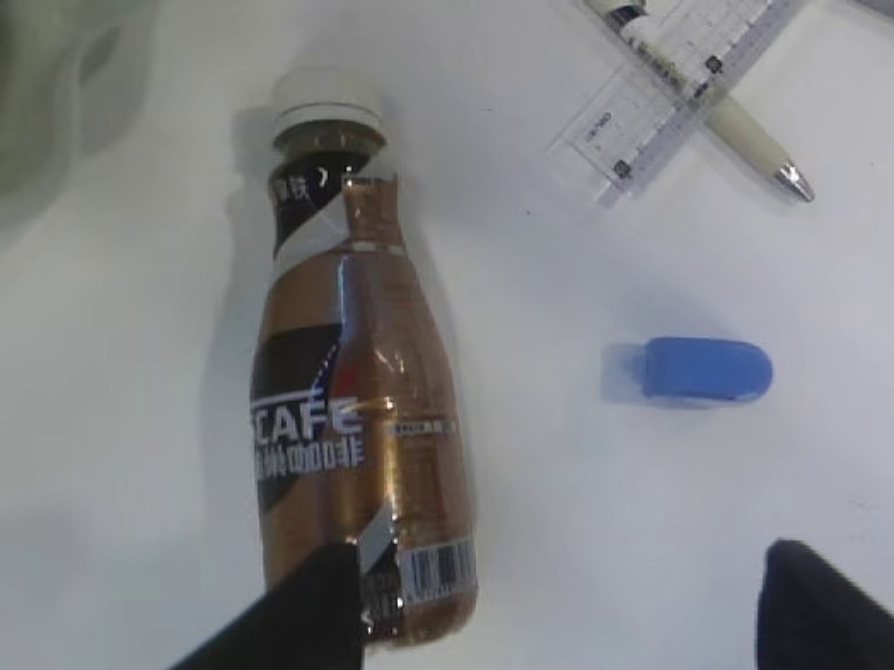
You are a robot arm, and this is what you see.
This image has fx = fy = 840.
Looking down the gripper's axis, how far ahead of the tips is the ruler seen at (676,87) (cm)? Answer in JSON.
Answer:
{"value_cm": 20.9}
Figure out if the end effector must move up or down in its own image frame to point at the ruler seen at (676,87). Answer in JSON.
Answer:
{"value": "up"}
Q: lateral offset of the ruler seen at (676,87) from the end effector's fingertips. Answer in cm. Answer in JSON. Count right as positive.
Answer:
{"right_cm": 4.1}
